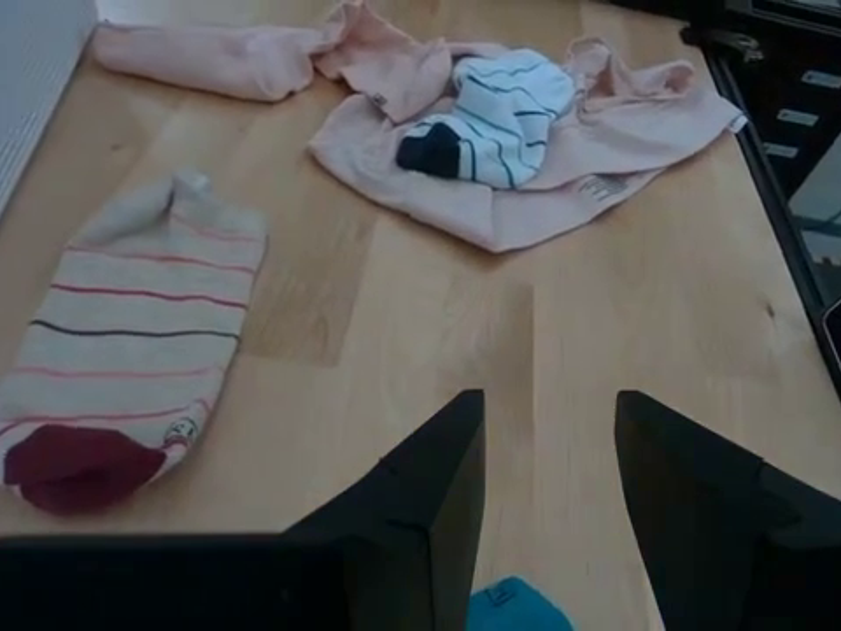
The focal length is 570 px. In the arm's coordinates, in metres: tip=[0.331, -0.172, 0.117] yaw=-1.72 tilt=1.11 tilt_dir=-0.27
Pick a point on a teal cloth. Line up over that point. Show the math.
Teal cloth: at (494, 603)
Where the gripper would land: (451, 603)
Gap right in the image ~ 0.013 m
Gap up in the image ~ -0.002 m
Image right, in the arm's axes = (cos(yaw), sin(yaw)) = (cos(-1.72), sin(-1.72)) = (-0.149, -0.989)
Image up, in the arm's axes = (-sin(yaw), cos(yaw)) = (0.989, -0.149)
Move = gap right * image right + gap up * image up = 0.013 * (-0.149, -0.989) + (-0.002) * (0.989, -0.149) = (-0.004, -0.013) m
Goal = tip + move = (0.331, -0.172) + (-0.004, -0.013) = (0.327, -0.185) m
Length of the move = sqrt((-0.004)**2 + (-0.013)**2) = 0.014 m
Already lined up (within 0.02 m)? 0.014 < 0.02, so yes
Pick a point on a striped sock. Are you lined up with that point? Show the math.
Striped sock: at (95, 414)
Where the gripper would land: (451, 603)
Gap right in the image ~ -0.134 m
Gap up in the image ~ 0.053 m
Image right, in the arm's axes = (cos(yaw), sin(yaw)) = (cos(-1.72), sin(-1.72)) = (-0.149, -0.989)
Image up, in the arm's axes = (-sin(yaw), cos(yaw)) = (0.989, -0.149)
Move = gap right * image right + gap up * image up = -0.134 * (-0.149, -0.989) + 0.053 * (0.989, -0.149) = (0.072, 0.125) m
Goal = tip + move = (0.331, -0.172) + (0.072, 0.125) = (0.403, -0.047) m
Length of the move = sqrt(0.072**2 + 0.125**2) = 0.144 m
Lined up (within 0.02 m)? 0.144 >= 0.02, so no
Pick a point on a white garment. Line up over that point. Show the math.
White garment: at (515, 88)
Where the gripper would land: (451, 603)
Gap right in the image ~ 0.016 m
Gap up in the image ~ 0.300 m
Image right, in the arm's axes = (cos(yaw), sin(yaw)) = (cos(-1.72), sin(-1.72)) = (-0.149, -0.989)
Image up, in the arm's axes = (-sin(yaw), cos(yaw)) = (0.989, -0.149)
Move = gap right * image right + gap up * image up = 0.016 * (-0.149, -0.989) + 0.300 * (0.989, -0.149) = (0.294, -0.061) m
Goal = tip + move = (0.331, -0.172) + (0.294, -0.061) = (0.625, -0.233) m
Length of the move = sqrt(0.294**2 + (-0.061)**2) = 0.300 m
Already lined up (within 0.02 m)? 0.300 >= 0.02, so no
